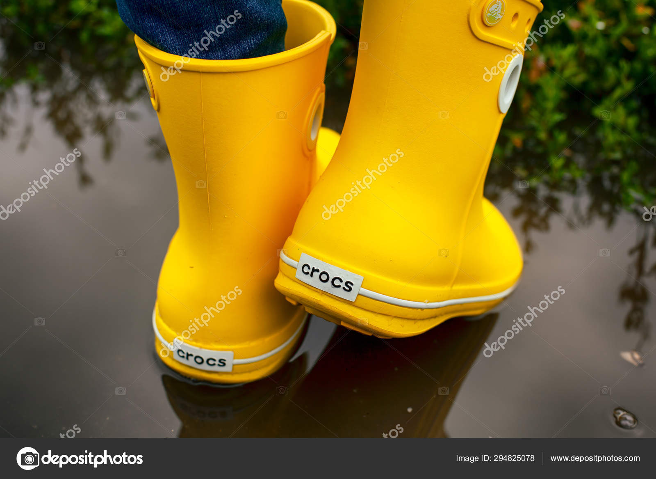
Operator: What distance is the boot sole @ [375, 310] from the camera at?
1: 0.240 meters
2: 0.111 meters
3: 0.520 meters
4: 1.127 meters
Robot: 3
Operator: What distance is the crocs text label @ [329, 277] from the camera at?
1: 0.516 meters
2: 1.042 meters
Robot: 1
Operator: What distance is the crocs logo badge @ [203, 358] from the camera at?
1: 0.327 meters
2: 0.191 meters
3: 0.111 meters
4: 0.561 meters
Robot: 4
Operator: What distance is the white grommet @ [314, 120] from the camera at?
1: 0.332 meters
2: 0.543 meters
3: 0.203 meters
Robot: 2
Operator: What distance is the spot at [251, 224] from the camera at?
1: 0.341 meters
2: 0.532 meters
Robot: 2
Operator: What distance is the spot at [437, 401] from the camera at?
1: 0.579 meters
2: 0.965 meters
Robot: 1
